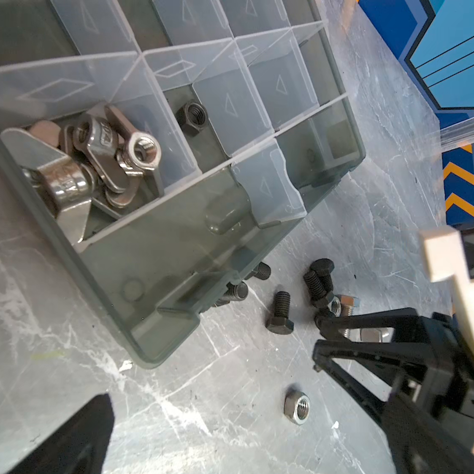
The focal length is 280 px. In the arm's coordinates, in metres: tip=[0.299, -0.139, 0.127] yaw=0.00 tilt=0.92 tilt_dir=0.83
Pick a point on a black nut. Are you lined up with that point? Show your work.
Black nut: at (191, 117)
Going straight down, the gripper lands at: (125, 358)
Error right in the image ≈ 0.033 m
Error up in the image ≈ 0.162 m
Image right, in the arm's axes = (cos(yaw), sin(yaw)) = (cos(0.00), sin(0.00)) = (1.000, 0.000)
Image up, in the arm's axes = (-sin(yaw), cos(yaw)) = (0.000, 1.000)
Move = error right * image right + error up * image up = 0.033 * (1.000, 0.000) + 0.162 * (0.000, 1.000) = (0.033, 0.162) m
New position = tip + move = (0.299, -0.139) + (0.033, 0.162) = (0.332, 0.023) m
Length of the move = sqrt(0.033^2 + 0.162^2) = 0.165 m
Lined up (within 0.02 m)? 0.165 >= 0.02, so no
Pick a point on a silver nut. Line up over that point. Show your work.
Silver nut: at (297, 403)
Going straight down, the gripper lands at: (125, 358)
Error right in the image ≈ 0.152 m
Error up in the image ≈ -0.054 m
Image right, in the arm's axes = (cos(yaw), sin(yaw)) = (cos(0.00), sin(0.00)) = (1.000, 0.000)
Image up, in the arm's axes = (-sin(yaw), cos(yaw)) = (0.000, 1.000)
Move = error right * image right + error up * image up = 0.152 * (1.000, 0.000) + (-0.054) * (0.000, 1.000) = (0.152, -0.054) m
New position = tip + move = (0.299, -0.139) + (0.152, -0.054) = (0.451, -0.193) m
Length of the move = sqrt(0.152^2 + (-0.054)^2) = 0.161 m
Lined up already (within 0.02 m)? 0.161 >= 0.02, so no
